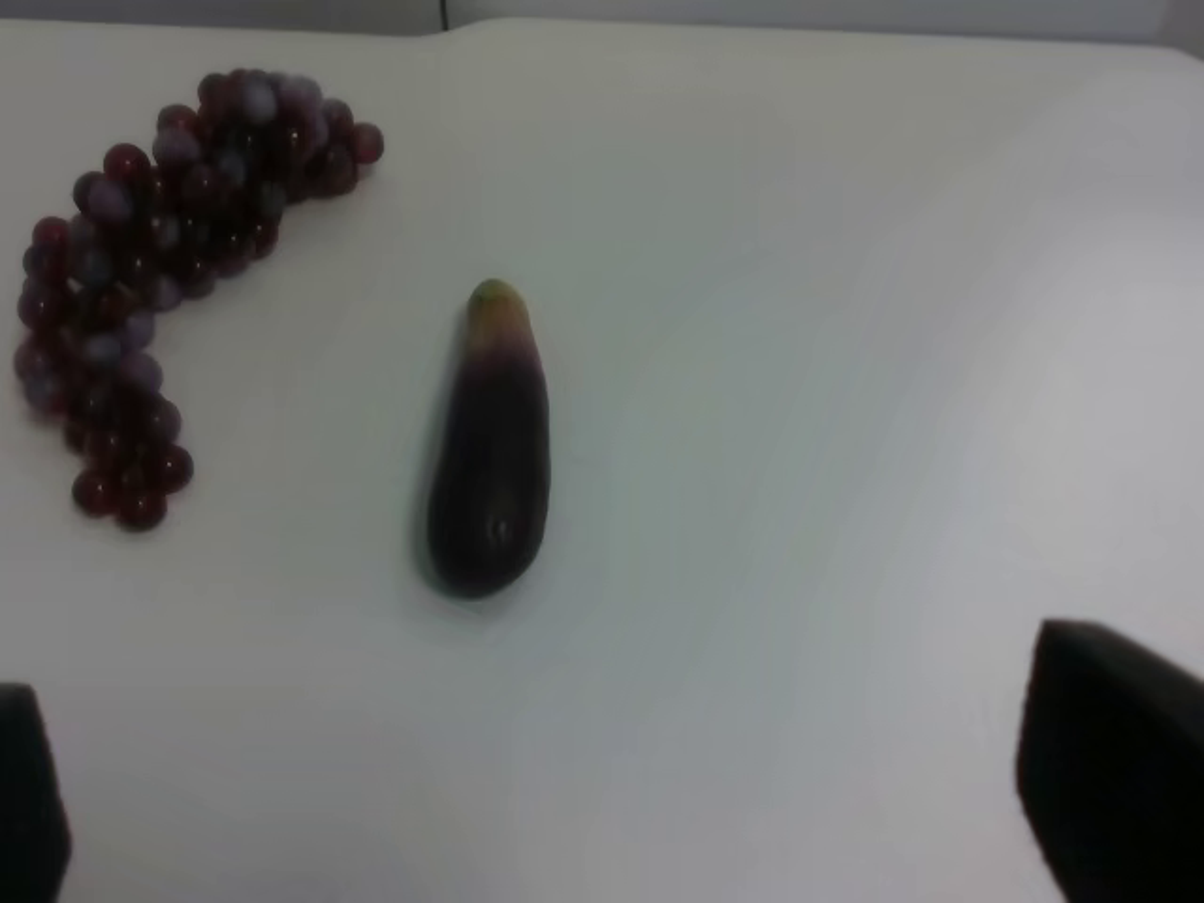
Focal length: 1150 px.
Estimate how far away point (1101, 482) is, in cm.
46.5
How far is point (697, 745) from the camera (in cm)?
39.5
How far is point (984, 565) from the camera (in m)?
0.441
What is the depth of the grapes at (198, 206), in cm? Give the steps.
Actual size: about 18.3 cm
Edge pixels: (62, 437), (277, 74)
Apparent size = sqrt((277 - 62)^2 + (437 - 74)^2) = 422 px
Depth = focal length * actual size / apparent size = 1150 * 18.3 / 422 = 49.9 cm
